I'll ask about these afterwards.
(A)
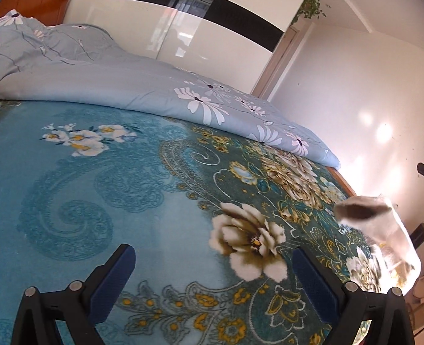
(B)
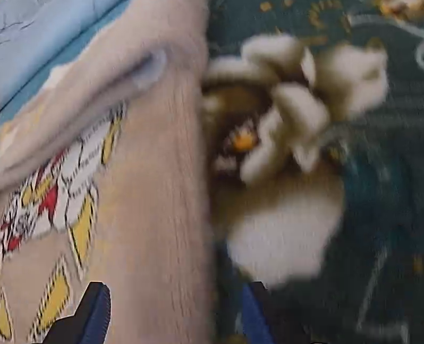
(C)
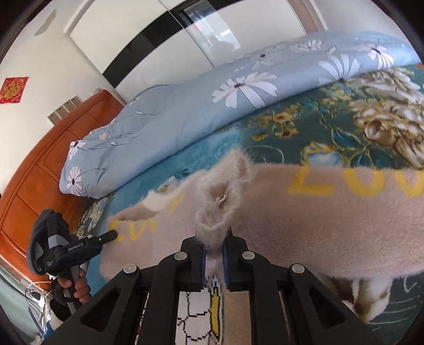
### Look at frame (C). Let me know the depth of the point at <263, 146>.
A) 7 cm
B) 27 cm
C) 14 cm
B) 27 cm

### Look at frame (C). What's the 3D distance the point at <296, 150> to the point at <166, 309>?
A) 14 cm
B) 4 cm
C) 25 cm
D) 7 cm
C) 25 cm

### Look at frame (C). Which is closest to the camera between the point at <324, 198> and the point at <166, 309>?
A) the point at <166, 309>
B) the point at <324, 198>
A) the point at <166, 309>

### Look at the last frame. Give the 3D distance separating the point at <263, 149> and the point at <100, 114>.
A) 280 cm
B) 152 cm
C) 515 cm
B) 152 cm

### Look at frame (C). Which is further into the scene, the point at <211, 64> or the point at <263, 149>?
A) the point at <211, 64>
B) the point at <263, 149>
A) the point at <211, 64>

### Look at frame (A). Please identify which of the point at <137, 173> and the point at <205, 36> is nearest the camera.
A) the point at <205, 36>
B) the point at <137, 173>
B) the point at <137, 173>

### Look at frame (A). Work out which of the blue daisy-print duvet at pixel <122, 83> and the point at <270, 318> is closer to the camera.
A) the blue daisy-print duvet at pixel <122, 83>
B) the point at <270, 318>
B) the point at <270, 318>

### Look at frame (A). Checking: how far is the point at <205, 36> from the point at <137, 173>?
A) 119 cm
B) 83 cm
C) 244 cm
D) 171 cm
D) 171 cm

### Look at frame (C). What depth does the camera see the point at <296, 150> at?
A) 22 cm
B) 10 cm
A) 22 cm

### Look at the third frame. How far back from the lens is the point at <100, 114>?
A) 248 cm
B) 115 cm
B) 115 cm

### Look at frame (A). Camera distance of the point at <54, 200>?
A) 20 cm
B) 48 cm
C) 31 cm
A) 20 cm

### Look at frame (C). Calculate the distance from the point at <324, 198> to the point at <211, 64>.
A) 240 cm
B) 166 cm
B) 166 cm

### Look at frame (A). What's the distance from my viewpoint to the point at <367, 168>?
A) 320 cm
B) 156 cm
B) 156 cm

